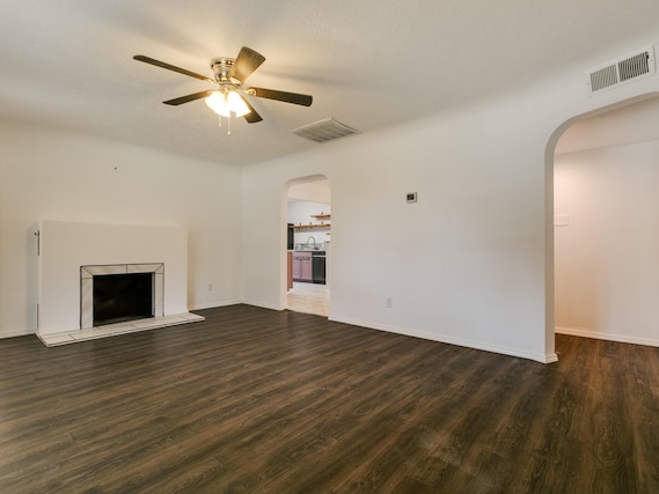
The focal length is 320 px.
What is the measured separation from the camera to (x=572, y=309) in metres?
3.91

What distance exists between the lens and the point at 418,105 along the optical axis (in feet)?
10.9

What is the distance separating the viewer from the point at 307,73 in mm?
2721

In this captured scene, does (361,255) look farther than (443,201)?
Yes

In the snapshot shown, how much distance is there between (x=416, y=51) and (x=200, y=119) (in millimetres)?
2585

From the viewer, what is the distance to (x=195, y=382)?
259cm

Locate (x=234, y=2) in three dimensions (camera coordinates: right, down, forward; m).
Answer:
(-0.57, -1.48, 1.96)

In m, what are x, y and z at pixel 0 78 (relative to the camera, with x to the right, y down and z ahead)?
(-2.85, -1.47, 2.87)

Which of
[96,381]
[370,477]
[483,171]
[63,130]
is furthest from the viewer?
[63,130]

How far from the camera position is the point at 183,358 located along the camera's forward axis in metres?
3.15

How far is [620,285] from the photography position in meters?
3.60

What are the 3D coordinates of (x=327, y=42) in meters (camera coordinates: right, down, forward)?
(-0.01, -1.47, 2.30)

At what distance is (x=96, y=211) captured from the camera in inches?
179

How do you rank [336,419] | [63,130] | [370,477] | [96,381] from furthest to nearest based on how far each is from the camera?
[63,130], [96,381], [336,419], [370,477]

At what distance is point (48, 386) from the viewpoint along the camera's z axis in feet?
8.29

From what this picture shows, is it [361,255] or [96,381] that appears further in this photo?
[361,255]

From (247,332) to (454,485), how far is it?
10.1ft

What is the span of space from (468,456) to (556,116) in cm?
286

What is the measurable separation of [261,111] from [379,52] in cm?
157

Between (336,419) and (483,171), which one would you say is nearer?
(336,419)

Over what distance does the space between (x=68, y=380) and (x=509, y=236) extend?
411 cm

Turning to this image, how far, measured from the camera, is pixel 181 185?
17.6 feet

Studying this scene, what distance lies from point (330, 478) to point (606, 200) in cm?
422
